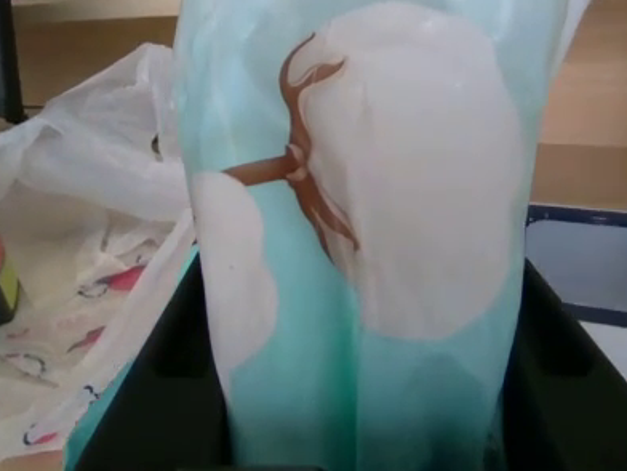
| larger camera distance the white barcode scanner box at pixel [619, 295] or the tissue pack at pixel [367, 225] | white barcode scanner box |
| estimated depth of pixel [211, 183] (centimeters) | 7.9 |
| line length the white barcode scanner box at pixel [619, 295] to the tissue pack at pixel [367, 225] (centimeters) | 23.6 |
